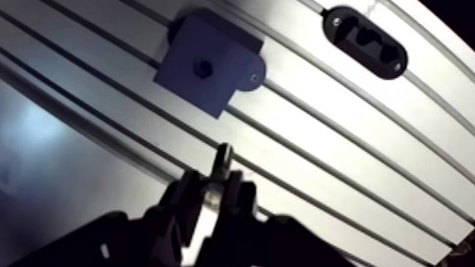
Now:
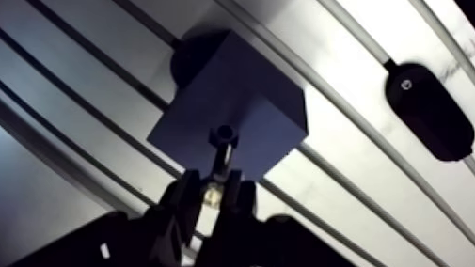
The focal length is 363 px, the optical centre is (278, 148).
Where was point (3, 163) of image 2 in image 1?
[48, 143]
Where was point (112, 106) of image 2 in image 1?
[130, 79]
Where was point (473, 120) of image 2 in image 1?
[401, 41]
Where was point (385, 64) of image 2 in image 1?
[321, 13]
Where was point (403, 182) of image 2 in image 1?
[360, 106]
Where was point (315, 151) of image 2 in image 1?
[282, 88]
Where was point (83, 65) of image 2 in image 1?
[107, 52]
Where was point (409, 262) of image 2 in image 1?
[391, 186]
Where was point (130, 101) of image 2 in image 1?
[143, 72]
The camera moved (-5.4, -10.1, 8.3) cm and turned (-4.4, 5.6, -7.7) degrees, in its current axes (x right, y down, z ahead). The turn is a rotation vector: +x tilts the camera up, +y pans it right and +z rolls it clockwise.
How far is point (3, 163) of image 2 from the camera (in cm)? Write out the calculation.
Match in image 1: (48, 143)
Lens distortion: too large to triangulate
Depth by eye ≈ 31.0 cm
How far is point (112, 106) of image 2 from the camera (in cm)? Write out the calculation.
Match in image 1: (130, 79)
Lens distortion: too large to triangulate
Depth by eye ≈ 28.8 cm
